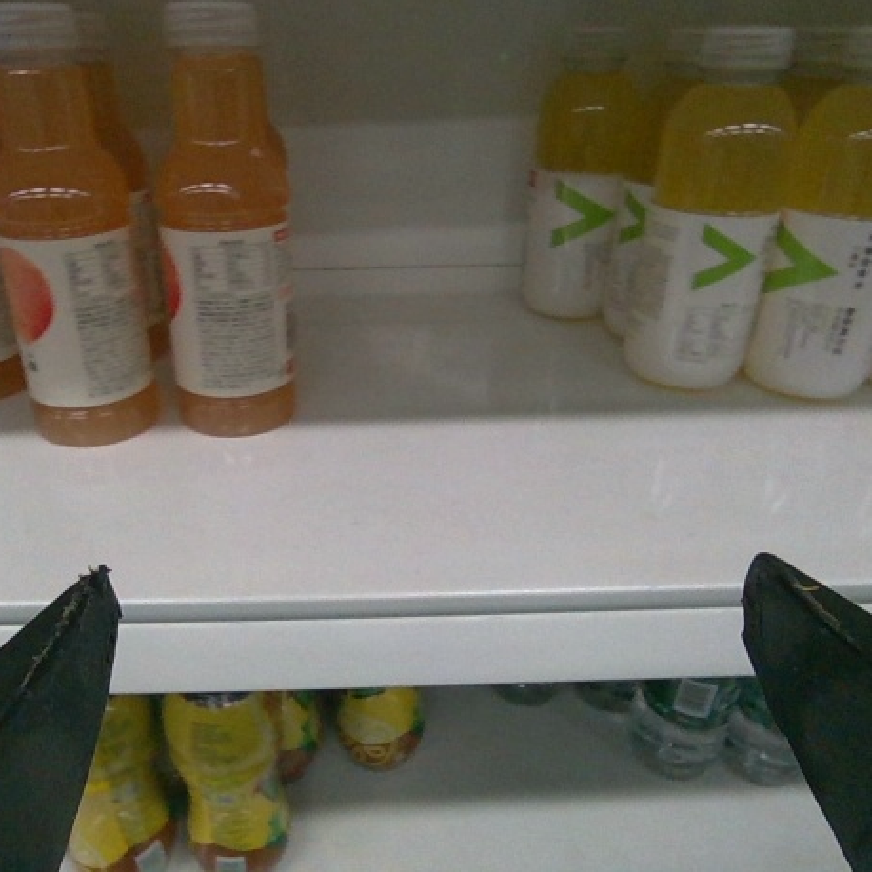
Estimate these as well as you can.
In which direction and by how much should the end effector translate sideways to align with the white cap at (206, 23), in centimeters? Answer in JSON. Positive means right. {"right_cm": -7.0}
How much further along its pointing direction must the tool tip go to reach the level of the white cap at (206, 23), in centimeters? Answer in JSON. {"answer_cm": 29.1}
